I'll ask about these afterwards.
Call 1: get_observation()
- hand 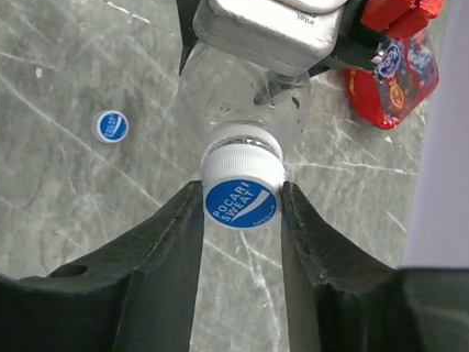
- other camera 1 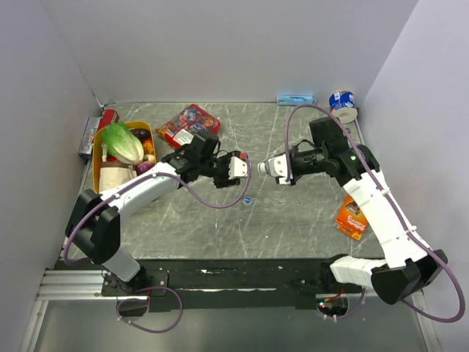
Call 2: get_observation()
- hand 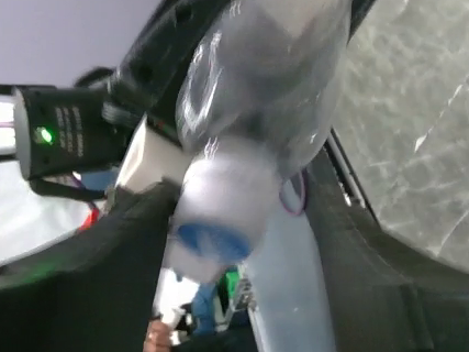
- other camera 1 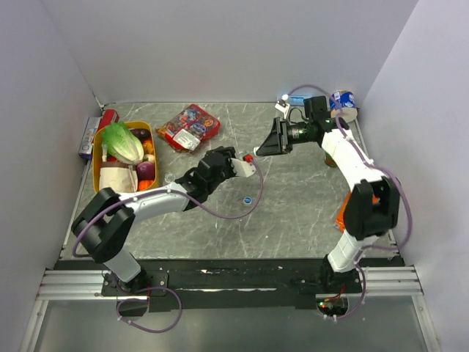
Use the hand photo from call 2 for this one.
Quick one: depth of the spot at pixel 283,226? 76.7 cm
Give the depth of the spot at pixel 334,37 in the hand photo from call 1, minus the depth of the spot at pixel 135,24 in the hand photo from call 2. -68.1 cm
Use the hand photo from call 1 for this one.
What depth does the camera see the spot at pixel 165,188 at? 44.6 cm
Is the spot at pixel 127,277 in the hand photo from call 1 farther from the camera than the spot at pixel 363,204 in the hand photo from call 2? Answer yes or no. No
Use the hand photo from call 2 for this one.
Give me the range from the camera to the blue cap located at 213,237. 12.9 cm
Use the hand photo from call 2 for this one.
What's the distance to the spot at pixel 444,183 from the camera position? 37.8 cm
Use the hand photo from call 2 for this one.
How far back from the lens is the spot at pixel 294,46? 18.0 cm
